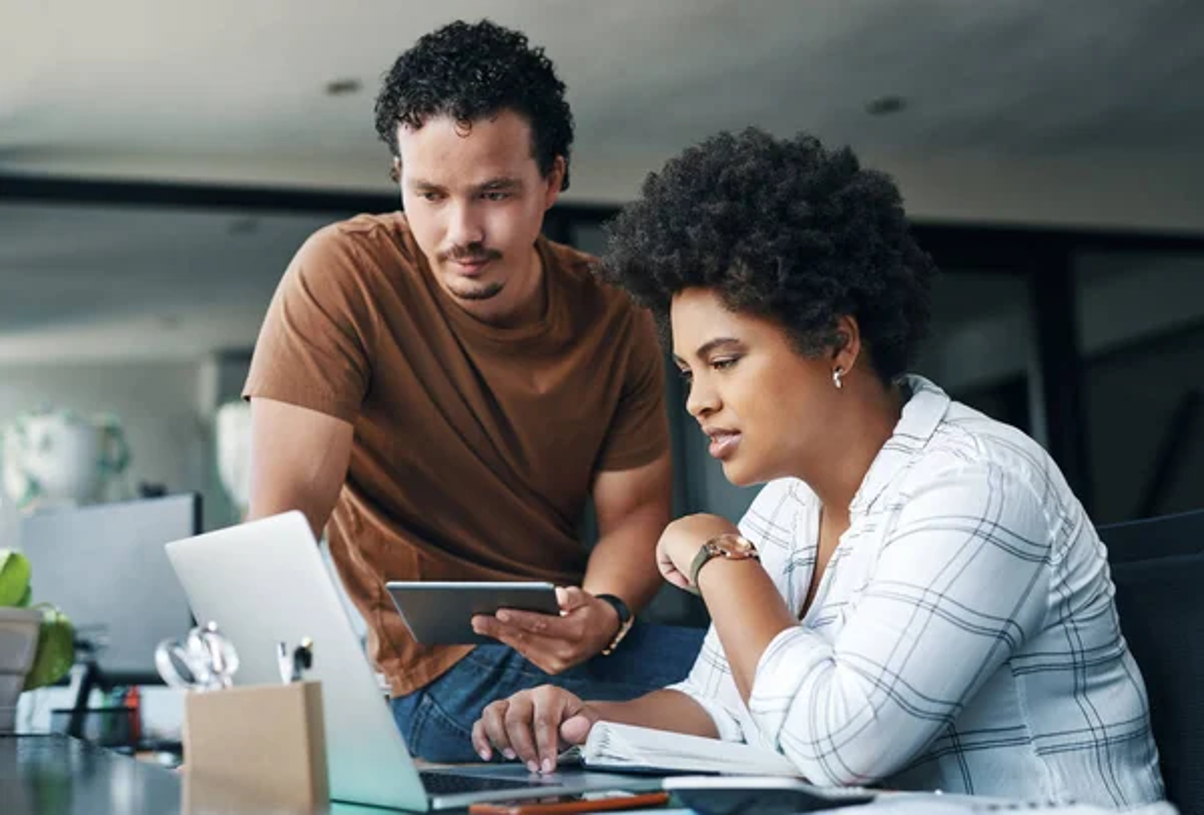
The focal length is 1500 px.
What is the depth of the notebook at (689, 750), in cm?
130.4
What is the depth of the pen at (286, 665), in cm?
98.9
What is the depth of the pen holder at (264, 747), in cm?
94.8
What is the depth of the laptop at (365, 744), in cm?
106.8
